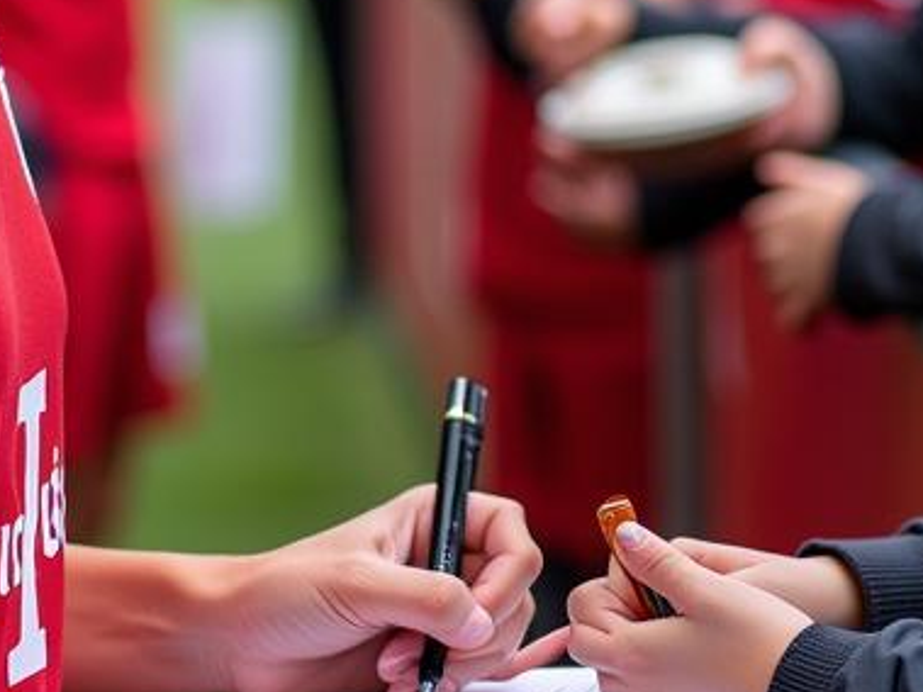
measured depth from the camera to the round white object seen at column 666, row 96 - 8.8 feet
